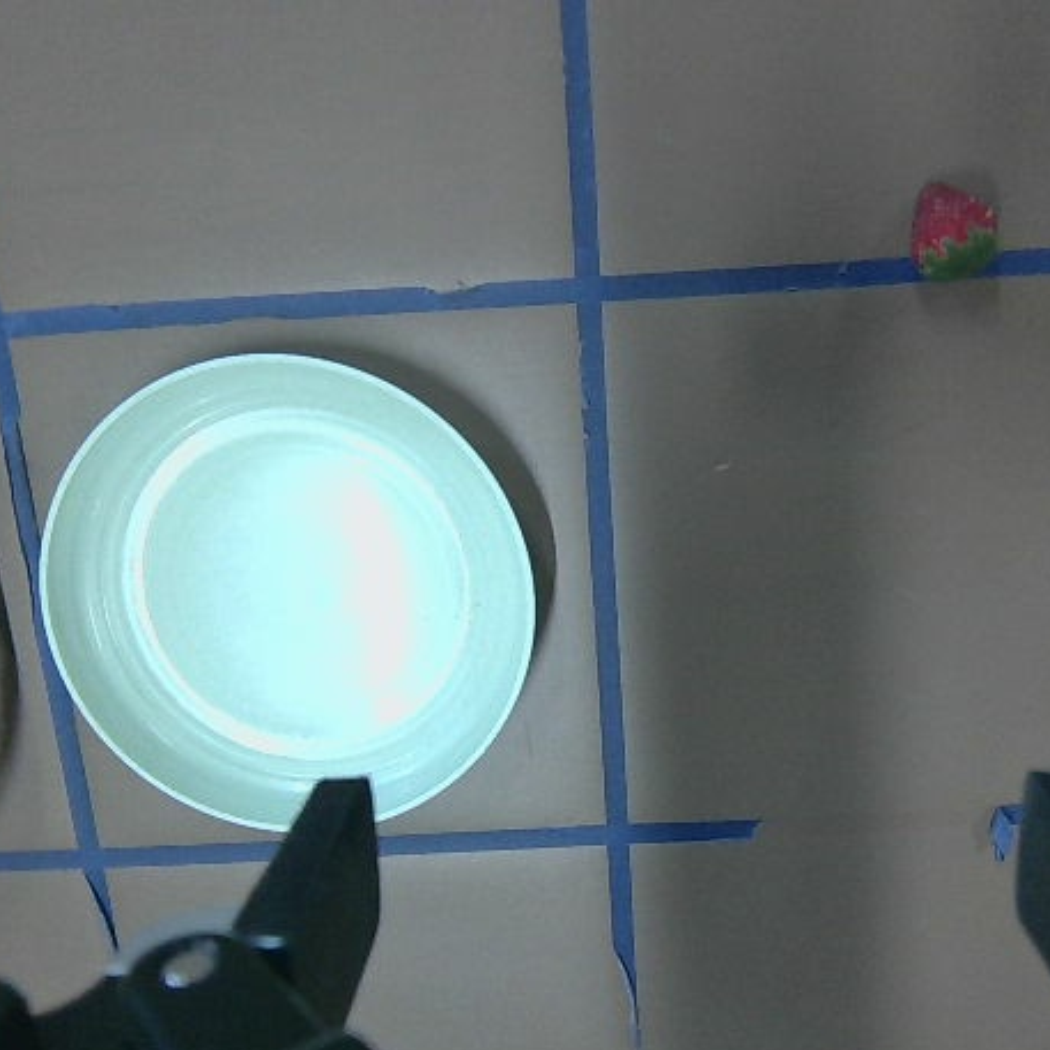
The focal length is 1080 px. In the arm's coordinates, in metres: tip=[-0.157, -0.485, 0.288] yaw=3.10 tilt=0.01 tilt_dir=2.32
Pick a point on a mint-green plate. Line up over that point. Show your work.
Mint-green plate: at (286, 580)
Going straight down, the gripper lands at: (656, 492)
Gap right in the picture ≈ -0.155 m
Gap up in the picture ≈ -0.033 m
Picture right, in the arm's axes = (cos(yaw), sin(yaw)) = (cos(3.10), sin(3.10)) = (-0.999, 0.042)
Picture up, in the arm's axes = (-sin(yaw), cos(yaw)) = (-0.042, -0.999)
Move = gap right × picture right + gap up × picture up = -0.155 × (-0.999, 0.042) + (-0.033) × (-0.042, -0.999) = (0.156, 0.026) m
New position = tip + move = (-0.157, -0.485) + (0.156, 0.026) = (-0.001, -0.459) m
Length of the move = √(0.156² + 0.026²) = 0.158 m
Lined up before the move (within 0.02 m)? 0.158 ≥ 0.02, so no
